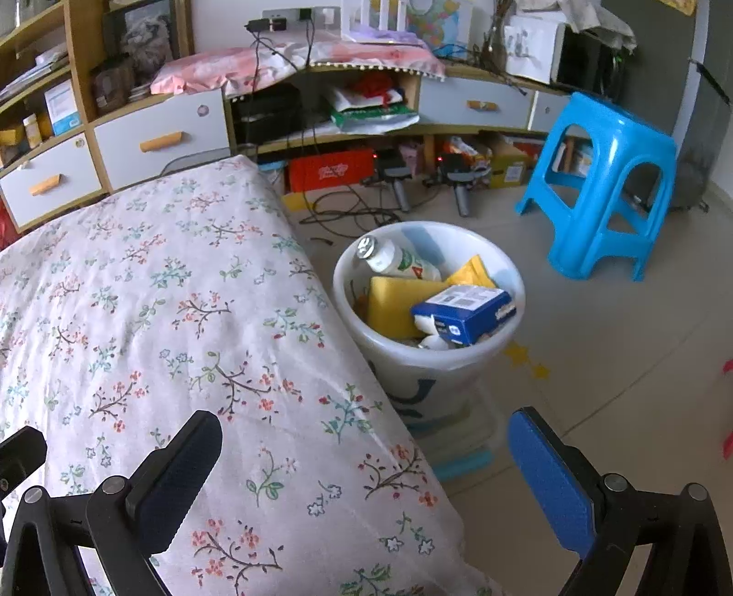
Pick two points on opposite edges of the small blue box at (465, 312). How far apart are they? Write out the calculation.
Real size ≈ 7.3 cm
Endpoints: (435, 329), (506, 292)
Size in pixels = √((506 - 435)² + (329 - 292)²) = 80 px
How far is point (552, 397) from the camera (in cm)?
53.8
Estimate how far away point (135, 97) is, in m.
0.574
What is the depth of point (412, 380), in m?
0.286
